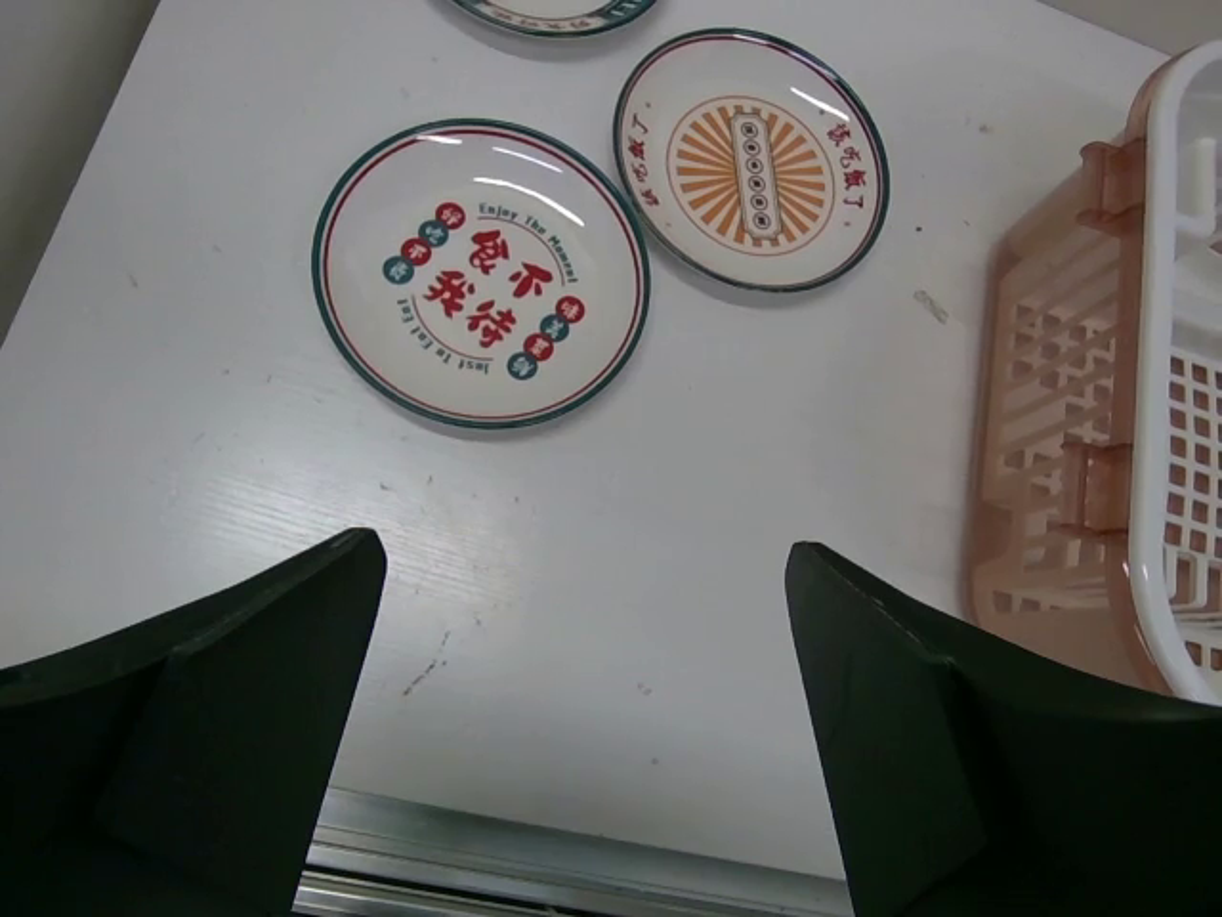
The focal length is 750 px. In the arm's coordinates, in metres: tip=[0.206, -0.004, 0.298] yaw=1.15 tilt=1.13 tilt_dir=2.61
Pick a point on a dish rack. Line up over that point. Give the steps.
Dish rack: pixel (1096, 486)
Spot straight below the gripper: (485, 609)
Offset right in the picture ≈ 0.276 m
Offset up in the picture ≈ 0.056 m
Picture right, in the arm's axes = (cos(yaw), sin(yaw)) = (cos(1.15), sin(1.15)) = (0.408, 0.913)
Picture up, in the arm's axes = (-sin(yaw), cos(yaw)) = (-0.913, 0.408)
Move = offset right × picture right + offset up × picture up = 0.276 × (0.408, 0.913) + 0.056 × (-0.913, 0.408) = (0.061, 0.275) m
New position = tip + move = (0.206, -0.004) + (0.061, 0.275) = (0.267, 0.271) m
Distance to move = √(0.061² + 0.275²) = 0.282 m
Lined up already (within 0.02 m)? 0.282 ≥ 0.02, so no
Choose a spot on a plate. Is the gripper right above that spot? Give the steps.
Plate: pixel (482, 266)
Spot straight below the gripper: (485, 609)
Offset right in the picture ≈ -0.012 m
Offset up in the picture ≈ 0.207 m
Picture right, in the arm's axes = (cos(yaw), sin(yaw)) = (cos(1.15), sin(1.15)) = (0.408, 0.913)
Picture up, in the arm's axes = (-sin(yaw), cos(yaw)) = (-0.913, 0.408)
Move = offset right × picture right + offset up × picture up = -0.012 × (0.408, 0.913) + 0.207 × (-0.913, 0.408) = (-0.194, 0.073) m
New position = tip + move = (0.206, -0.004) + (-0.194, 0.073) = (0.012, 0.069) m
Distance to move = √((-0.194)² + 0.073²) = 0.207 m
Lined up (within 0.02 m)? 0.207 ≥ 0.02, so no
